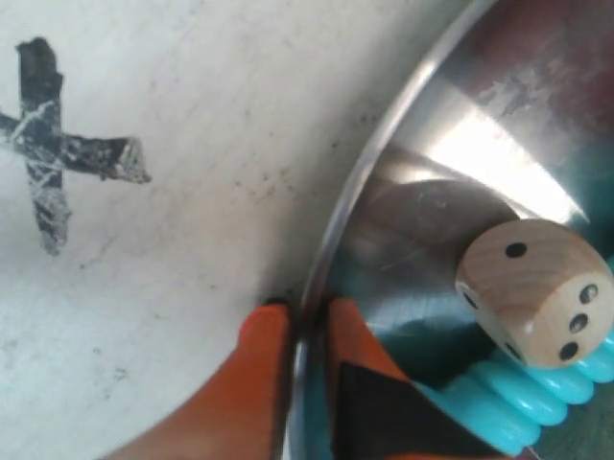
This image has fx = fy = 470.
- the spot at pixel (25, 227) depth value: 97 millimetres
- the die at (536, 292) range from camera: 102 millimetres
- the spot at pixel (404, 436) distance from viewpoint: 65 millimetres
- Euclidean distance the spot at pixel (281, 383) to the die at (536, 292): 57 millimetres
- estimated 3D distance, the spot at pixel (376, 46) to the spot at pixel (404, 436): 79 millimetres
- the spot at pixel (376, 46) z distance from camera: 106 millimetres
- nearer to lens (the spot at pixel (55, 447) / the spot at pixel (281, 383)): the spot at pixel (281, 383)
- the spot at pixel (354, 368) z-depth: 84 millimetres
